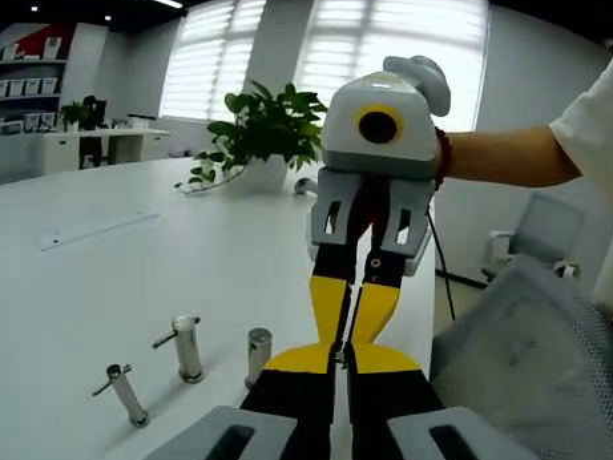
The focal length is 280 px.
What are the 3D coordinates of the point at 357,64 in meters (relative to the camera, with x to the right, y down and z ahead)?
(0.437, -1.539, 2.260)

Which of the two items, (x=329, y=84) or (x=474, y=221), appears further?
(x=329, y=84)

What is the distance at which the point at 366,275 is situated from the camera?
5.93 inches

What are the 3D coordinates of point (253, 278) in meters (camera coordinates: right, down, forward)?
(-0.079, 0.072, 0.408)

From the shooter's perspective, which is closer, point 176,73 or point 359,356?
point 359,356

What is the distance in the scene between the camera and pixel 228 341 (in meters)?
0.277

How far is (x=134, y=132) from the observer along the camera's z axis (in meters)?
2.633

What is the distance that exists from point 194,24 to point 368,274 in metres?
4.583

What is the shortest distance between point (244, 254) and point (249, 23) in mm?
3438

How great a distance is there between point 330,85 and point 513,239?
208.1 centimetres

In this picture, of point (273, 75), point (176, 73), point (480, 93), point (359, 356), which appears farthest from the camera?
point (176, 73)

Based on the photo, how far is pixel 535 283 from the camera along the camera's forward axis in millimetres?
218

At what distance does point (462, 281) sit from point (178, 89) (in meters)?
4.239

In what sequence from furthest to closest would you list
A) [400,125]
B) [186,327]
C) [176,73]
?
[176,73], [186,327], [400,125]

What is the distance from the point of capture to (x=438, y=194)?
2.133 meters

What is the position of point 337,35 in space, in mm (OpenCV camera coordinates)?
(250, -1907, 2269)

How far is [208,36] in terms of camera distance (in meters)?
3.030

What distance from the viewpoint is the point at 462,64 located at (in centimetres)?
181.6

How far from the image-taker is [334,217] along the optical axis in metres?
0.177

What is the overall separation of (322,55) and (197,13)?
2458 mm

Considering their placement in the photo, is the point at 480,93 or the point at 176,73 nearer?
the point at 480,93

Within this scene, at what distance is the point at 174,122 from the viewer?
3431 mm

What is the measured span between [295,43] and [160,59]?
8.507ft
